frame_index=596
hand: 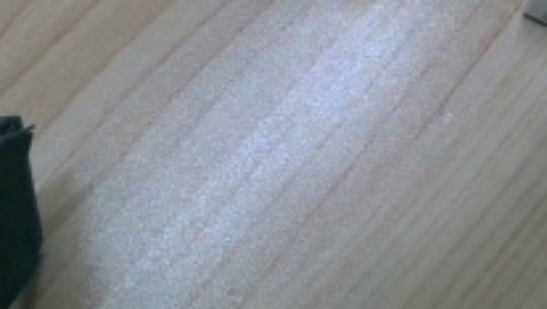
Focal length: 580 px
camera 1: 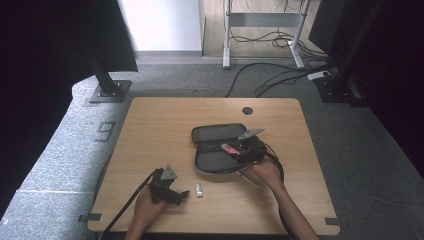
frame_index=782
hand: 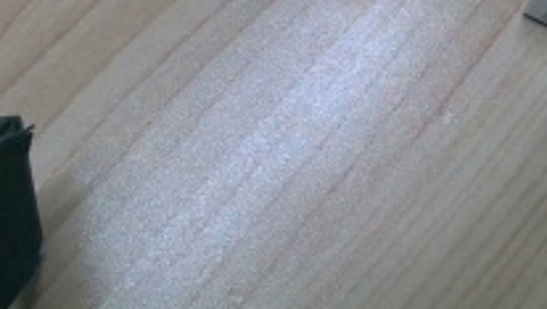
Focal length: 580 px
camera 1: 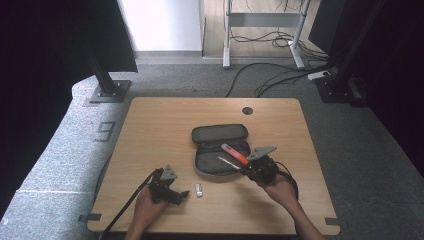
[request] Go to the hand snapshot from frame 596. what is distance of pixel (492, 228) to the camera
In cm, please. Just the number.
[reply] 9.7
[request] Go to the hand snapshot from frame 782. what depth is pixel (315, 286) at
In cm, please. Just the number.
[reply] 9.3
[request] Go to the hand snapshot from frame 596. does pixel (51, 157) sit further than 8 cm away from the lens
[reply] yes
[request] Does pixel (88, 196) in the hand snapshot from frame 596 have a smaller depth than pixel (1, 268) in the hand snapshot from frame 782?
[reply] no
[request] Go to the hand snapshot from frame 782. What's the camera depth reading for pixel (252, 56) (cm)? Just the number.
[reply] 10.9
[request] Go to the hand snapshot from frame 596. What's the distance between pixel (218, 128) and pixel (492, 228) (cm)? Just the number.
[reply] 5.1
